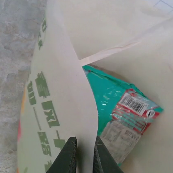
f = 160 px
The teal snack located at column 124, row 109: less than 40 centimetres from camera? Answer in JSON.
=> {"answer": true}
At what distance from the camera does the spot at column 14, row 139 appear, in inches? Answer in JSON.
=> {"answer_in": 11.1}
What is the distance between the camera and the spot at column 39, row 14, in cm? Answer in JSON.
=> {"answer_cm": 39.4}
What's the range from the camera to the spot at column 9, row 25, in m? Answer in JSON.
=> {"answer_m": 0.347}
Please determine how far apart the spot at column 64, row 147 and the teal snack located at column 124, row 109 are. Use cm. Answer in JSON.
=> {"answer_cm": 14.4}
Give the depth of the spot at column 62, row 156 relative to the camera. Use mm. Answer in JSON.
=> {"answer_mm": 68}
